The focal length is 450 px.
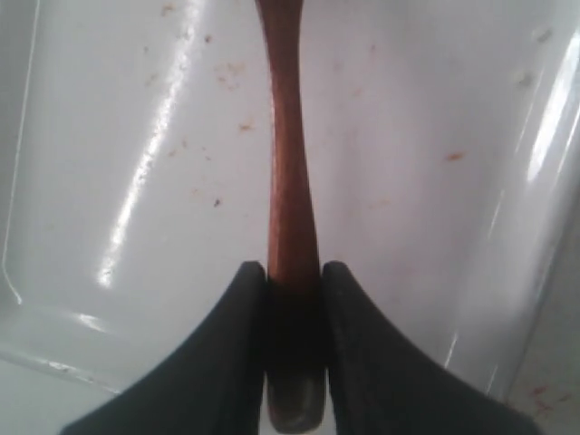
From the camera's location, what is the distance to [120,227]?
0.159 metres

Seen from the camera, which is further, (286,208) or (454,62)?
(454,62)

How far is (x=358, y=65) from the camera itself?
143 millimetres

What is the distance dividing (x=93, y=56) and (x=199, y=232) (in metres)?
0.071

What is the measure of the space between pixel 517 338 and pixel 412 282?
0.036 m

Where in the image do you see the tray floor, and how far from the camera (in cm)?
(137, 109), 15.5 cm

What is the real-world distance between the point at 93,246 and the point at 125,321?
2.9cm

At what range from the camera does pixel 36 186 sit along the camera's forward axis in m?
0.162

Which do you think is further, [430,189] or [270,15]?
[430,189]

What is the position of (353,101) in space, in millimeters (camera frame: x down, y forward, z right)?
(-31, 144, 21)

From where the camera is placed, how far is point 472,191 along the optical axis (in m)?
0.140

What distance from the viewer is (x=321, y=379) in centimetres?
10.6

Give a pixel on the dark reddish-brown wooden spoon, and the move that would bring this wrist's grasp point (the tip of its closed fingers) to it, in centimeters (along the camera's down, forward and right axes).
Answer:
(290, 163), offset (-4.2, -1.2, -0.1)

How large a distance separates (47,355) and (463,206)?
0.157 m

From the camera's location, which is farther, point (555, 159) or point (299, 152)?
point (555, 159)

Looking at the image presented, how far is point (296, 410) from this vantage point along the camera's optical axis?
105 millimetres

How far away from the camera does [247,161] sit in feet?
0.493

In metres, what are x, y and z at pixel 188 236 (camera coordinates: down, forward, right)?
(0.013, 0.156, -0.035)

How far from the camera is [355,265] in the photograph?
0.483ft
